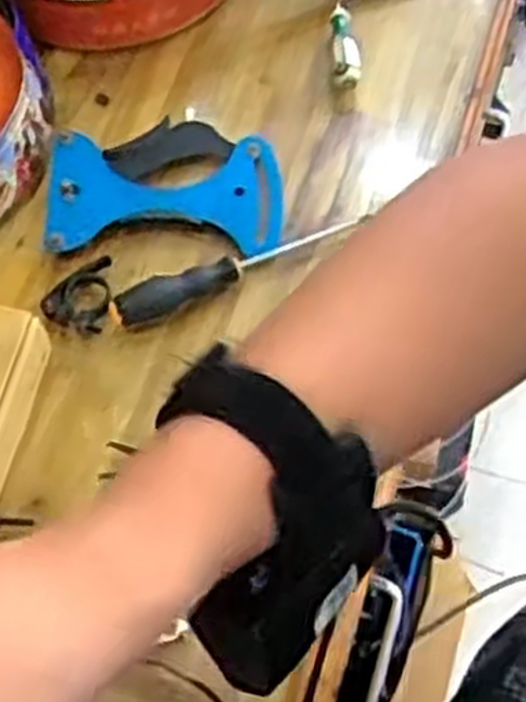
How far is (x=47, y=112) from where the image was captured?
0.88 metres

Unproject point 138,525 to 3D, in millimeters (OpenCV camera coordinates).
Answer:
(-33, 45, 270)

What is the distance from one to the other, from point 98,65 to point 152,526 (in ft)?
2.45

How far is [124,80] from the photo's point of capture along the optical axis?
0.94 m

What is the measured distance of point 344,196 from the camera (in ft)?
2.89

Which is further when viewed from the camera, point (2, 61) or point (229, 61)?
point (229, 61)

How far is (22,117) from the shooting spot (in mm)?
821

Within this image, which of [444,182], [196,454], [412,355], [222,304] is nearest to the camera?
[196,454]

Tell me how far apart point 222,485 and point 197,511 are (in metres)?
0.01

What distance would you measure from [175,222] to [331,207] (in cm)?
13.7

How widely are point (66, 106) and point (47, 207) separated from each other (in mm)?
145

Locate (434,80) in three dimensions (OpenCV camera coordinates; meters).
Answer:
(0.162, -0.256, 0.954)

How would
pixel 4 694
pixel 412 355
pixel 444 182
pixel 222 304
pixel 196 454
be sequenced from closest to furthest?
pixel 4 694 < pixel 196 454 < pixel 412 355 < pixel 444 182 < pixel 222 304

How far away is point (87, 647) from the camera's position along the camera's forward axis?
0.837 ft

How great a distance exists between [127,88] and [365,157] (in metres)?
0.23

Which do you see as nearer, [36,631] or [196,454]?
[36,631]

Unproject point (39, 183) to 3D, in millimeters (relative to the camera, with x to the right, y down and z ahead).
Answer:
(-198, -148, 886)

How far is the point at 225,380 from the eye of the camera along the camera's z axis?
0.977ft

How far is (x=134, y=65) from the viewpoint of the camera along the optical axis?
3.090ft

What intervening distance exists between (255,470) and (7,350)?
502 mm

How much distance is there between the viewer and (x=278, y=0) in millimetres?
942

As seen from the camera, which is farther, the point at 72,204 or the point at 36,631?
the point at 72,204

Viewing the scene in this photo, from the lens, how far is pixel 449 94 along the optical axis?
0.96 meters
